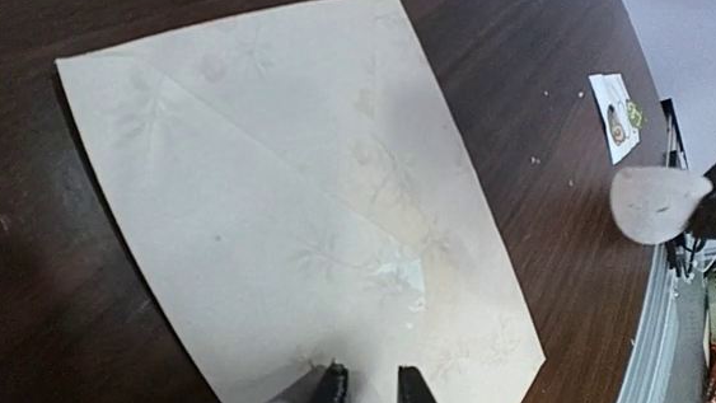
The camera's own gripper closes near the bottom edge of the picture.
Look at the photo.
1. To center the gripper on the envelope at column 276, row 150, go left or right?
Should be left.
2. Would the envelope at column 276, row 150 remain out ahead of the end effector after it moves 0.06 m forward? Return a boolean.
False
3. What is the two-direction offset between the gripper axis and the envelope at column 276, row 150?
The gripper should go 0.023 m to the left and 0.049 m up.
